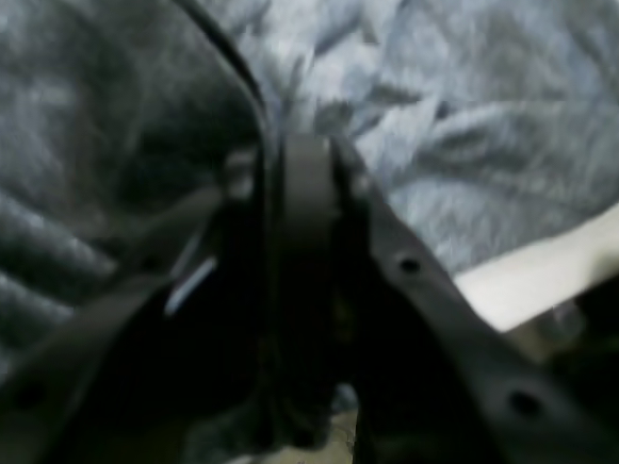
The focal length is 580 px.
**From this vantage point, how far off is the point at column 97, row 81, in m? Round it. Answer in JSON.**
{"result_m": 0.17}

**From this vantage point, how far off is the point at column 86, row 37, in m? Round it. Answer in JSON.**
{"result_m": 0.17}

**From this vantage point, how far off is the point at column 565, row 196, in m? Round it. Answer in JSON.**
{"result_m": 0.25}

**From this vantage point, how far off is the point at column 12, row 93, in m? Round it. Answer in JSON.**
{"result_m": 0.16}

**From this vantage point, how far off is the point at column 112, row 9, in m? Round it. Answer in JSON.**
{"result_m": 0.17}

